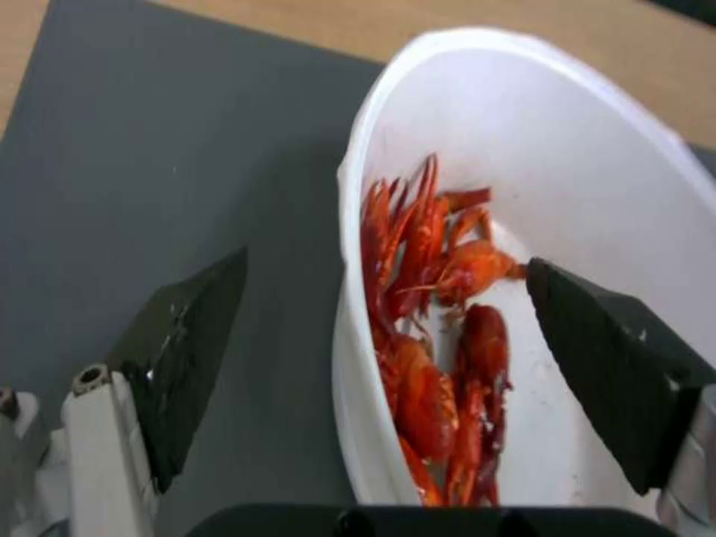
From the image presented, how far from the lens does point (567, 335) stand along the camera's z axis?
102 millimetres

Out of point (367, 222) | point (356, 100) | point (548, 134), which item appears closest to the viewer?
point (367, 222)

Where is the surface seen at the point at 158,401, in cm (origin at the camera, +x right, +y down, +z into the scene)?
(-4.3, 2.1, 7.8)

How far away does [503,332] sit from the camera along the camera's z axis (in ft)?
0.62

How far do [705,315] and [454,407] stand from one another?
148 mm

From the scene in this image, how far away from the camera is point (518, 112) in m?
0.21

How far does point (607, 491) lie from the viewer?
8.05 inches

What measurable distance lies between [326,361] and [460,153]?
0.398 feet

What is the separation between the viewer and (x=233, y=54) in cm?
26.5

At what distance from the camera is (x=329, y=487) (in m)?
0.18

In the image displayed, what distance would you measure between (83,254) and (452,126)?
0.20 meters

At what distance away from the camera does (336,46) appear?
0.31 m

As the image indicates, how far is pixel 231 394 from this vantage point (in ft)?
0.59

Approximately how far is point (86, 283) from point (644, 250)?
0.998 ft

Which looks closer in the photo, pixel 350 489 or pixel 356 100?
pixel 350 489

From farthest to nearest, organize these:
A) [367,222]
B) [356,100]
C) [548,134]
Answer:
[356,100] > [548,134] > [367,222]

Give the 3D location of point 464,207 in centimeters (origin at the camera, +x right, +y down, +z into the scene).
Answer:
(6.9, -3.0, 23.2)

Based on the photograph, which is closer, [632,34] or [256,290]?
[256,290]

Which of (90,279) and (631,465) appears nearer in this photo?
(631,465)

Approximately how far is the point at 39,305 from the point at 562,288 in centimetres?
21.6

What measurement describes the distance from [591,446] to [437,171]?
0.16 m

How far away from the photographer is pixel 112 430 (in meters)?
0.07

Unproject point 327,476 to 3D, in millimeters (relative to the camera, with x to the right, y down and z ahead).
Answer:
(-14, 76, 178)
